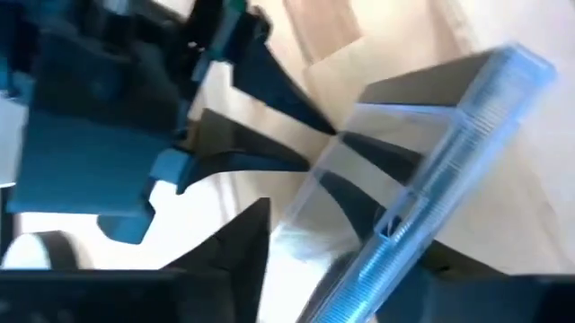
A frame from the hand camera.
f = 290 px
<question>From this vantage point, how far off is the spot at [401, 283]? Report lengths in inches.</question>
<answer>2.7 in.</answer>
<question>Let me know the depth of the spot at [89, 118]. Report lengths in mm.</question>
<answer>Maybe 96 mm.</answer>
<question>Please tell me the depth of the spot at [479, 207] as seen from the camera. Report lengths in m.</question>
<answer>0.154 m from the camera.</answer>
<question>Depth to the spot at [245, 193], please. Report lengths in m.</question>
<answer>The depth is 0.230 m.</answer>
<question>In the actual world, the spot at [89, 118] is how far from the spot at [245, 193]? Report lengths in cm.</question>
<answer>14.3 cm or so.</answer>
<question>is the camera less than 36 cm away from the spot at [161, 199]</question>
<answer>Yep</answer>
